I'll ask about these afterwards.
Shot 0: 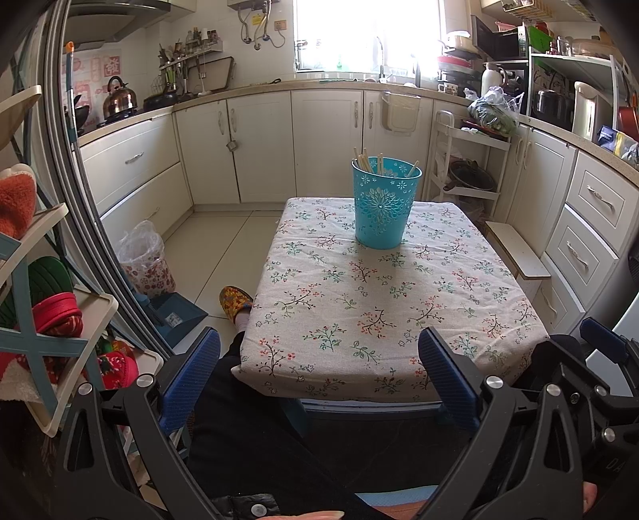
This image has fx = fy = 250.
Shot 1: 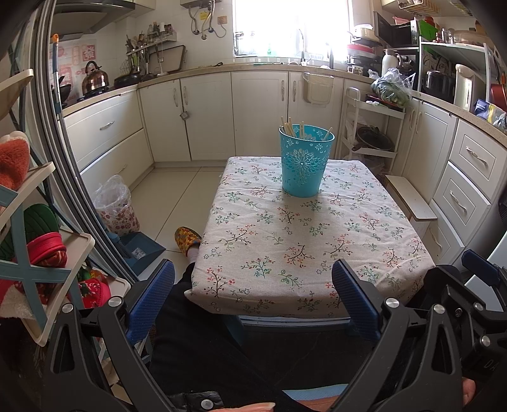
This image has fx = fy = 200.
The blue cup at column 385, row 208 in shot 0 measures 113 millimetres across.
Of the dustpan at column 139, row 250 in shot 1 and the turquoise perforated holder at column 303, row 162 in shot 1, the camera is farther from the dustpan.
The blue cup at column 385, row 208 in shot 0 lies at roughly 426 millimetres from the camera.
